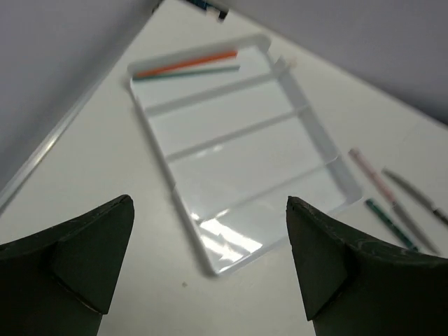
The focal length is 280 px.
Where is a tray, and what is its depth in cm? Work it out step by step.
Location: (240, 140)
Edge pixels: (184, 51), (286, 233)
Size in the image = sqrt((286 - 184)**2 + (233 - 51)**2) = 209 px
True size ~ 33.5 cm
Depth = focal length * true size / size in the image = 280 * 33.5 / 209 = 44.9 cm
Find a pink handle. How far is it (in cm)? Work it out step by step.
Location: (358, 157)
Edge pixels: (352, 149), (394, 201)
Size in the image = sqrt((394 - 352)**2 + (201 - 149)**2) = 67 px
True size ~ 11.7 cm
Depth = focal length * true size / size in the image = 280 * 11.7 / 67 = 48.9 cm
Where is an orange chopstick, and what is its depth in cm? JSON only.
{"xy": [232, 54], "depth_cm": 49.7}
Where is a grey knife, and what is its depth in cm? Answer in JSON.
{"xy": [414, 192], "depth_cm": 49.9}
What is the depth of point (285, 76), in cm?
48.7
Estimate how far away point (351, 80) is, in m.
0.554
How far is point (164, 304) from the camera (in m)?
0.353
